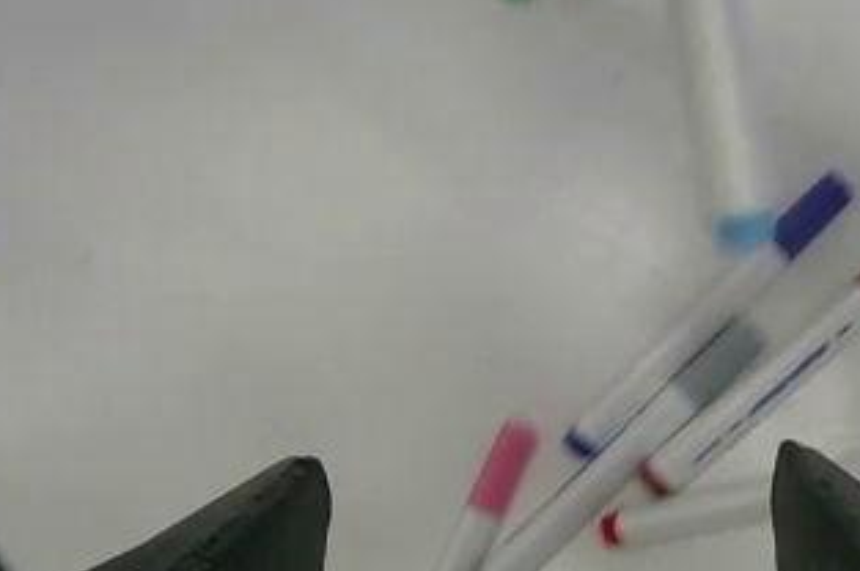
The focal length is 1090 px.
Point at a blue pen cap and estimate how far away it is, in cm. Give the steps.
Position in the image: (828, 199)
Opposite edges: (780, 245), (844, 181)
Size in the image = √((844 - 780)² + (245 - 181)²) = 91 px
Actual size ≈ 2.8 cm
Depth = focal length · actual size / size in the image = 1090 · 2.8 / 91 = 33.5 cm
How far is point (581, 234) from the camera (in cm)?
37.2
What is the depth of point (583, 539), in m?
0.347
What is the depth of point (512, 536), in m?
0.348
